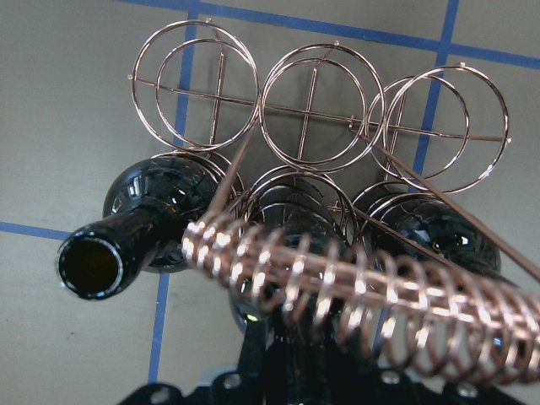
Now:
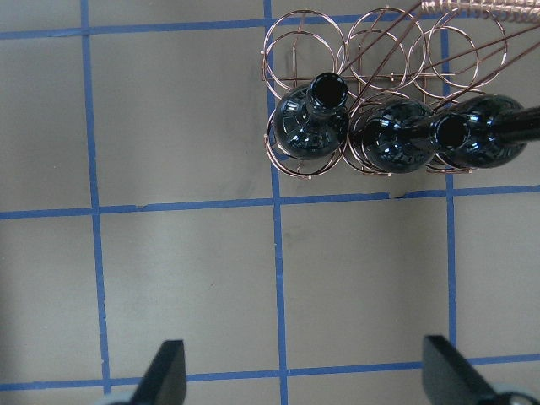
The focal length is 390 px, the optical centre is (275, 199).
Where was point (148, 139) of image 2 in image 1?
[8, 138]
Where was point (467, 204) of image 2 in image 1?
hidden
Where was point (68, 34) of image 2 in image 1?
out of view
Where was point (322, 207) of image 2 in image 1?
hidden
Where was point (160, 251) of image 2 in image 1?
[12, 282]
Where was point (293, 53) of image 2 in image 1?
[220, 60]
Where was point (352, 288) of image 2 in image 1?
hidden
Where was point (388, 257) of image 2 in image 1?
hidden
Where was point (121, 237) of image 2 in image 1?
out of view
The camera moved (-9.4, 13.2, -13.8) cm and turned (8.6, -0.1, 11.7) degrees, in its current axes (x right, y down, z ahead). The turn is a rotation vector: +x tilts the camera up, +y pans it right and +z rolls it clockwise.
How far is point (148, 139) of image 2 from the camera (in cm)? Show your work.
In image 1: (8, 138)
Lens distortion: small
Corrected for the turn = (8, 138) rotated by (-8.6, 0.1, -11.7) degrees = (9, 252)
Shift in x = 9 - 148 = -139 px
Pixels from centre = 9 - 275 = -266 px
Depth = (focal length · move right - pixels from centre · move ahead) / shift = (390 · (-9.4) - (-266) · (-13.8)) / (-139) = (-3666 - 3670.8) / (-139) = -7336.8 / (-139) = 52.8 cm
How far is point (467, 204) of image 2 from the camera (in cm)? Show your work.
In image 1: hidden, so can't triangulate
Estimated depth ≈ 53.3 cm
